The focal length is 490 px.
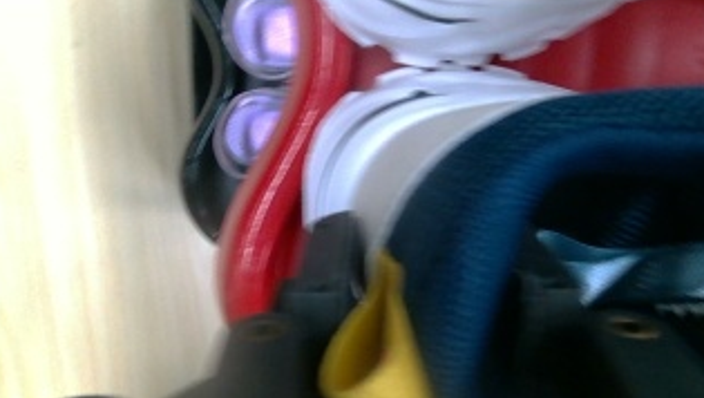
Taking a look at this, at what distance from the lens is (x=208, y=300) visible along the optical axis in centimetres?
47.8

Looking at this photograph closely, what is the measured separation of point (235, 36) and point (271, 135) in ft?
0.609

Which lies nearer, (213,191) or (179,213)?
(213,191)

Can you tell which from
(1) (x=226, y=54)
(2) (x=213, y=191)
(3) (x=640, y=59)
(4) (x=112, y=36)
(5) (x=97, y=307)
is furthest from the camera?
(5) (x=97, y=307)

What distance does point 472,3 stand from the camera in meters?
0.126

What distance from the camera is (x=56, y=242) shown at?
1.386 ft

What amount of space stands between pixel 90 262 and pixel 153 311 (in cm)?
7.1

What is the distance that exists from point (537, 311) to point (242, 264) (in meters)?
0.108

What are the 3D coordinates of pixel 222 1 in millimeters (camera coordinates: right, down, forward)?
(-84, -128, 325)

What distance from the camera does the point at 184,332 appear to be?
476 millimetres

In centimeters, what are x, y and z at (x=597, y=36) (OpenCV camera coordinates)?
(7.5, -5.0, 14.8)

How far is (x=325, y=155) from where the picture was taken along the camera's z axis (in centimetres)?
14.1

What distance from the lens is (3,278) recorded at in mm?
414

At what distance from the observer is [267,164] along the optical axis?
0.527 feet

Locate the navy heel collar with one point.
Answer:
(573, 179)

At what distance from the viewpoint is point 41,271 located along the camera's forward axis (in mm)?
422

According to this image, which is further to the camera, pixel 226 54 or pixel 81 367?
pixel 81 367
